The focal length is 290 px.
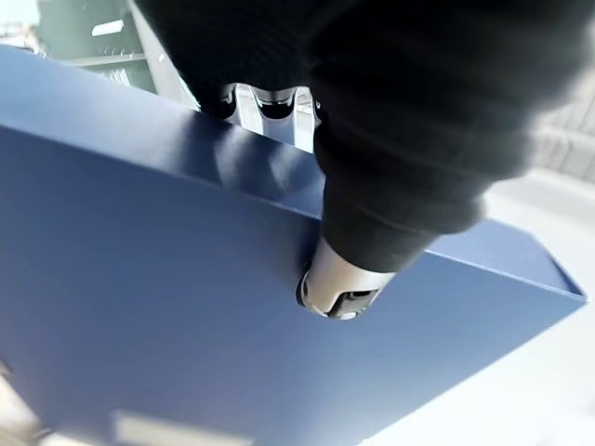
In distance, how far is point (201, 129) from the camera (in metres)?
0.113

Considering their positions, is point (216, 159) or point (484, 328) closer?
point (216, 159)

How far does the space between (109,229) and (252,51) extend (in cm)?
7.9

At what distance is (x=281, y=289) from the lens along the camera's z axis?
0.418 ft

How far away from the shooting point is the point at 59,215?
0.331 ft

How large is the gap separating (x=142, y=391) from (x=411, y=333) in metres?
0.173

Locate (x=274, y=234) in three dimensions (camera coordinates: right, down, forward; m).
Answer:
(-0.011, -0.002, 0.106)

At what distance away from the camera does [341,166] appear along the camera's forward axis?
0.218 feet

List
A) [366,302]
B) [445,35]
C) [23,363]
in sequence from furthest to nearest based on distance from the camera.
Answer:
[23,363], [366,302], [445,35]

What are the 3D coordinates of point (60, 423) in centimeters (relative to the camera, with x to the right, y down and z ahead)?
(-20.7, 15.6, 24.6)

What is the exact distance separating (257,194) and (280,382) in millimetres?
131

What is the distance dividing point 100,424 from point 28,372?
0.091 m

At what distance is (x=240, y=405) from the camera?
19.9 cm

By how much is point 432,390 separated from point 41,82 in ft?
0.797

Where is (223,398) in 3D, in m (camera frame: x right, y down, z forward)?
(-0.053, 0.104, 0.191)

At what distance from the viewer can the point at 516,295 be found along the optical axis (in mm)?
130

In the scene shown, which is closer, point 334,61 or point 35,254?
point 334,61

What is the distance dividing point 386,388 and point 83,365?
18.4cm

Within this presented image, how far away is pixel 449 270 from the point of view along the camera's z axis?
0.122 m

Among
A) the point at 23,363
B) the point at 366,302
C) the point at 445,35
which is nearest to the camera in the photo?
the point at 445,35

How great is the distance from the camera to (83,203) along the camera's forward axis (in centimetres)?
9.9

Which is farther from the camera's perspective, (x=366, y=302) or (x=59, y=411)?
(x=59, y=411)

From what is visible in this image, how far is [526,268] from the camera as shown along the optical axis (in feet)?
0.430
